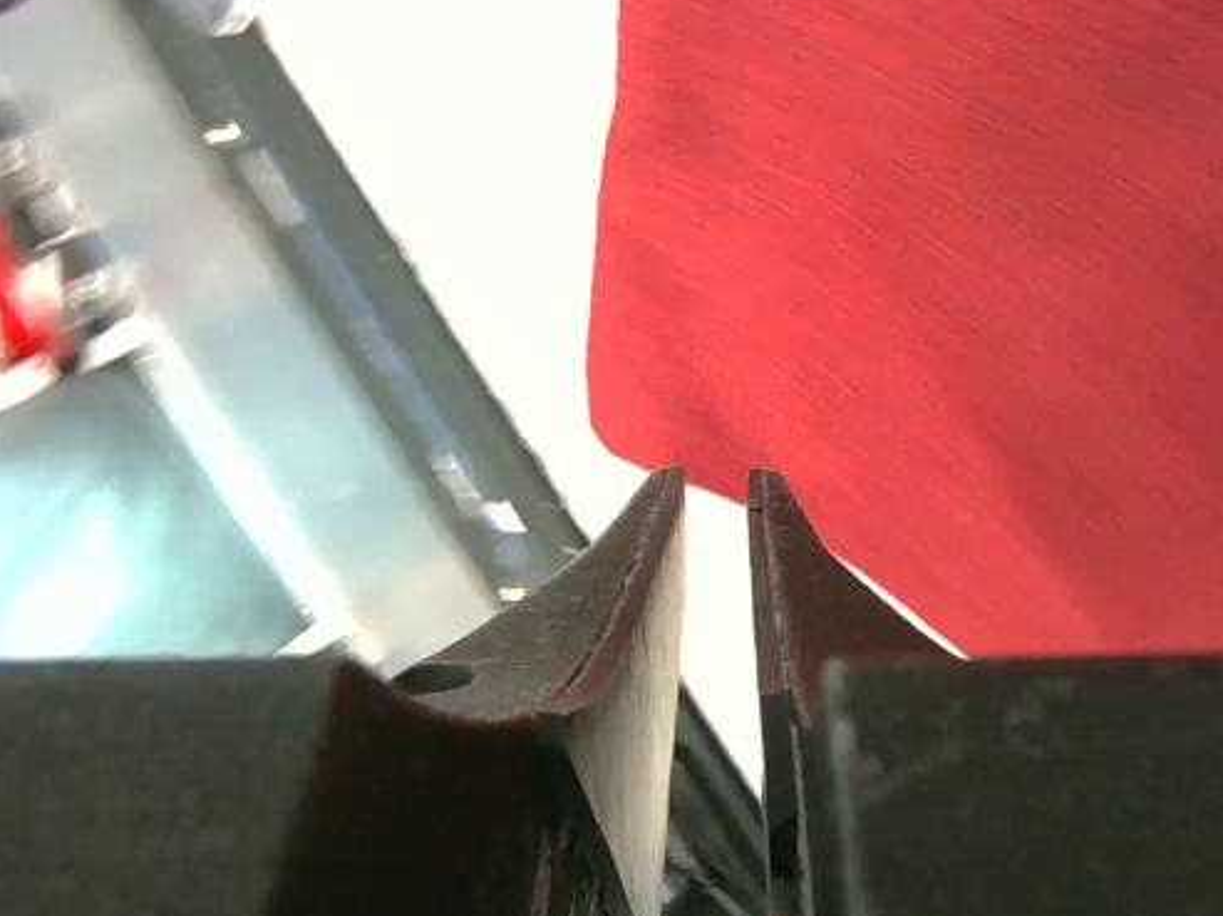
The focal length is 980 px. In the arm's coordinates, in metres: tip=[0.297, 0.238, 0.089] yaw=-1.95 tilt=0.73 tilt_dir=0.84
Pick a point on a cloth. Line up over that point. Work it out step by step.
Cloth: at (1072, 197)
Going straight down, the gripper lands at: (959, 292)
Offset right in the image ≈ 0.019 m
Offset up in the image ≈ 0.027 m
Image right, in the arm's axes = (cos(yaw), sin(yaw)) = (cos(-1.95), sin(-1.95)) = (-0.370, -0.929)
Image up, in the arm's axes = (-sin(yaw), cos(yaw)) = (0.929, -0.370)
Move = offset right * image right + offset up * image up = 0.019 * (-0.370, -0.929) + 0.027 * (0.929, -0.370) = (0.018, -0.028) m
Goal = tip + move = (0.297, 0.238) + (0.018, -0.028) = (0.315, 0.210) m
Distance to move = sqrt(0.018^2 + (-0.028)^2) = 0.033 m
Lined up before the move (within 0.02 m)? 0.033 >= 0.02, so no
